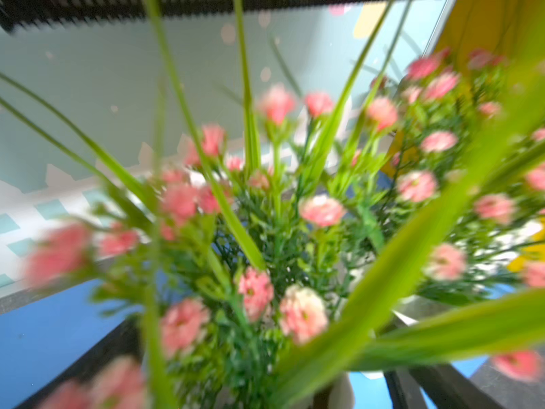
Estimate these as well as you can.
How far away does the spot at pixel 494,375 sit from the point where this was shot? 31.0 cm.
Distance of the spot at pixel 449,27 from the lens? 22.9 cm.
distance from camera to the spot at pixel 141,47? 26.4 cm.
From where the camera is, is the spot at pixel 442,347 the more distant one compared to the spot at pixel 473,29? No.
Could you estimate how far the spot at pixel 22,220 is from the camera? 30.5 cm.
